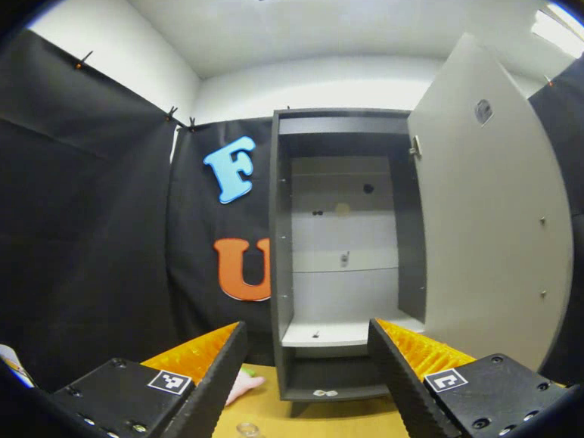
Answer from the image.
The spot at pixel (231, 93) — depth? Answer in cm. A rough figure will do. 182 cm
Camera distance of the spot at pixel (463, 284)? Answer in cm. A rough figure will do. 33 cm
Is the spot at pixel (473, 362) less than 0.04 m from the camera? No
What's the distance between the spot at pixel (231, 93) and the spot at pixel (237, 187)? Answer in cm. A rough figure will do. 137 cm
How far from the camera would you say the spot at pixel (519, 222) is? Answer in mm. 205 mm
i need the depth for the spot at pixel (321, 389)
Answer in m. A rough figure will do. 0.47 m
